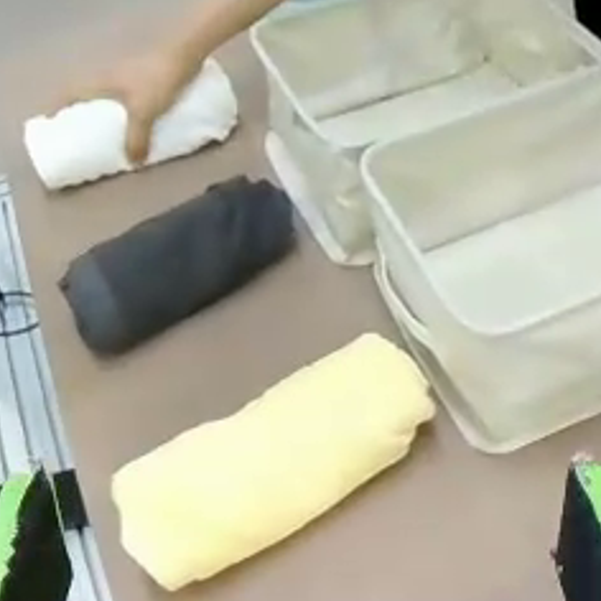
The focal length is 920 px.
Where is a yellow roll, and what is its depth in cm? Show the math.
Position in the image: (238, 482)
Endpoints: (123, 546), (425, 382)
Span in the image = √((425 − 123)² + (546 − 382)²) = 344 px
Actual span ≈ 23.7 cm
Distance from the camera = focal length × actual span ÷ span in the image = 920 × 23.7 ÷ 344 = 63.4 cm
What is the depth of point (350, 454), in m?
0.619
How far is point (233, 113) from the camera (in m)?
0.964
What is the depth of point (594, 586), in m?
0.119
